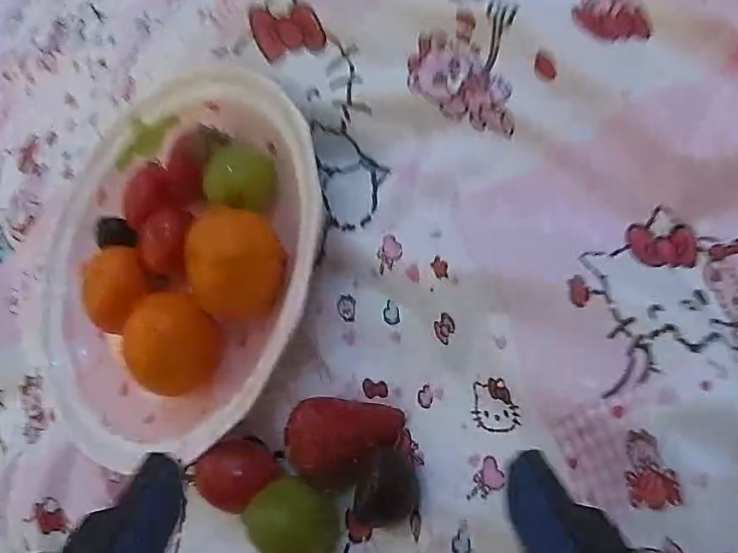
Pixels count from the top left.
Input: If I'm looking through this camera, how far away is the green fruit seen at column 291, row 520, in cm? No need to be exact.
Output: 16 centimetres
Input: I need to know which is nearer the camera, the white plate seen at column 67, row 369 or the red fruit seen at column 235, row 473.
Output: the red fruit
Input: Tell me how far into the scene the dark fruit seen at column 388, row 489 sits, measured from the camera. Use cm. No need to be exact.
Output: 15 centimetres
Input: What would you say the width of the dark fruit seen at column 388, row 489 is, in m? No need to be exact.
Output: 0.02 metres
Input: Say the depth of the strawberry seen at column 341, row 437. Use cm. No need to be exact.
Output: 17 centimetres
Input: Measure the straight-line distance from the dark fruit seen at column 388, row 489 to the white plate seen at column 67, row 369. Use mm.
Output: 201 millimetres
